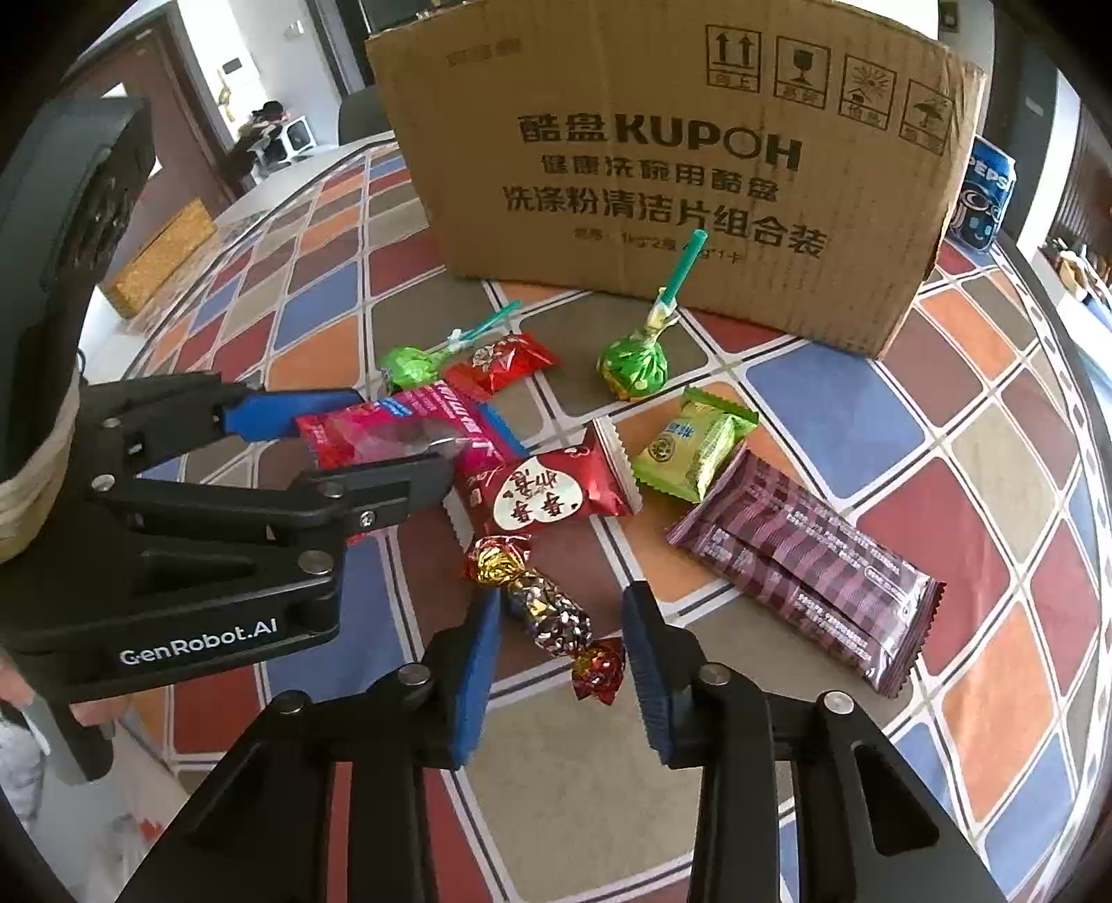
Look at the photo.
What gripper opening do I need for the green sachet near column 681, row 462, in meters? 0.022
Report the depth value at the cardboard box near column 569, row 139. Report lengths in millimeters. 123
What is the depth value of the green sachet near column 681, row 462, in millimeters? 132
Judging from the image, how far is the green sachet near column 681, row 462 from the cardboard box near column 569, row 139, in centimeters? 12.6
